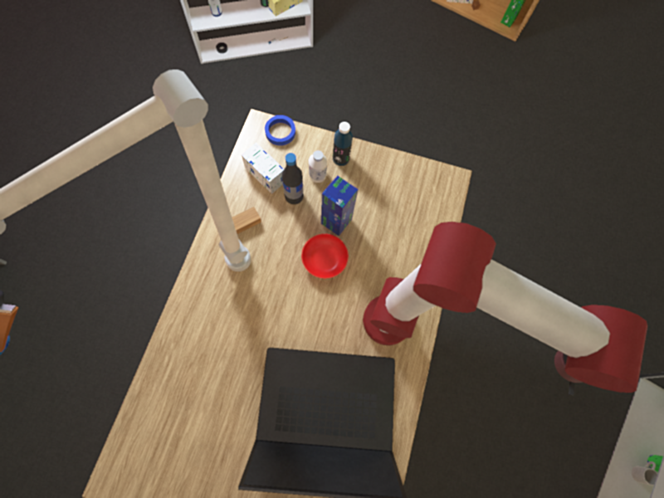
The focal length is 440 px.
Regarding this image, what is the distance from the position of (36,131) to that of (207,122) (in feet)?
2.981

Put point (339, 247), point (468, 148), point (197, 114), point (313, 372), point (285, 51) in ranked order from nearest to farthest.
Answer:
point (197, 114), point (313, 372), point (339, 247), point (468, 148), point (285, 51)

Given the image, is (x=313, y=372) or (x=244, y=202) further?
(x=244, y=202)

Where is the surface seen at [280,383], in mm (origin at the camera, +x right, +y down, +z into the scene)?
(-138, 365, 1202)

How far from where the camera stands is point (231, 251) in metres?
1.194

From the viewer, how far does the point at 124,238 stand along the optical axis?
219.9 centimetres

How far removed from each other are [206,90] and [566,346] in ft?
7.674

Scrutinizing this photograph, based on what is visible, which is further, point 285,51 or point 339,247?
point 285,51

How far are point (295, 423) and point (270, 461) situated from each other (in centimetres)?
13.6

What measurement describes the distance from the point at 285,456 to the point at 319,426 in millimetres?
129

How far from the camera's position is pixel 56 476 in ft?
6.043

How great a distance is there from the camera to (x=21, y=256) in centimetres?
214.8

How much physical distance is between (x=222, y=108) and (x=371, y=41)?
989mm

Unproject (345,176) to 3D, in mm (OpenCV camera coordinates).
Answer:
(44, -235, 1435)

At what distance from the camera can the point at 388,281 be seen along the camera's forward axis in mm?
1105

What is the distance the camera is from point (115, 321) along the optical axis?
2.063 m

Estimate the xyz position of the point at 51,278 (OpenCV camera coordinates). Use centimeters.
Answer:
(-133.7, 14.1, 211.8)

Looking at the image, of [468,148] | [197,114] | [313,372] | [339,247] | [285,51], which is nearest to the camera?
[197,114]

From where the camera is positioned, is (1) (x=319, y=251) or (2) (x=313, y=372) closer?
(2) (x=313, y=372)

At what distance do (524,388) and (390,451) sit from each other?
45.16 inches

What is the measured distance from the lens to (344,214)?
4.070 feet

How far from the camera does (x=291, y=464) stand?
1.043m

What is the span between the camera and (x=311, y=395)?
1.195 meters
